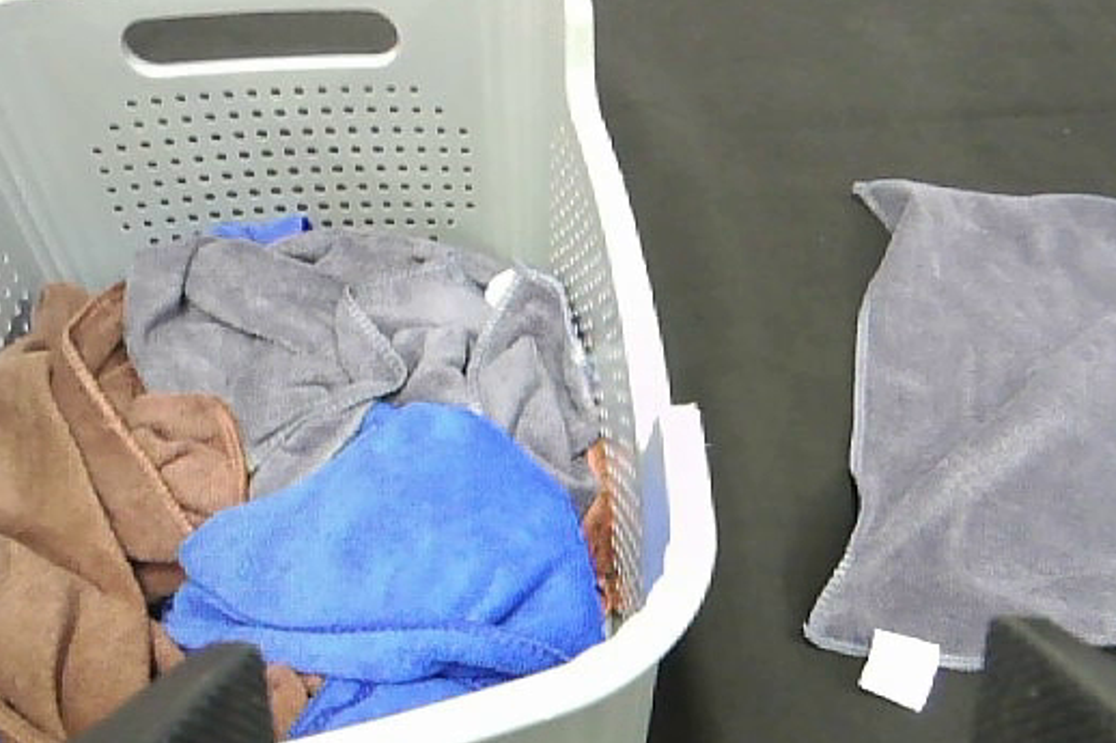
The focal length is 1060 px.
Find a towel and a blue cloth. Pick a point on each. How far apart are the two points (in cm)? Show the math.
Towel: at (313, 326), depth ~ 45.7 cm
Blue cloth: at (419, 573), depth ~ 37.2 cm
Offset in the image plane ~ 11.2 cm
Depth offset = 45.7 - 37.2 = 8.5 cm
Total distance = sqrt(offset in the image plane**2 + depth offset**2) = sqrt(11.2**2 + 8.5**2) = 14.1 cm
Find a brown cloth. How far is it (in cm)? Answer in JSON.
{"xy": [46, 638], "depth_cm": 34.4}
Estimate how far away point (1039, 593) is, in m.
0.437
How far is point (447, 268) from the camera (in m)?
0.499
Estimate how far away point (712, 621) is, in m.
0.430
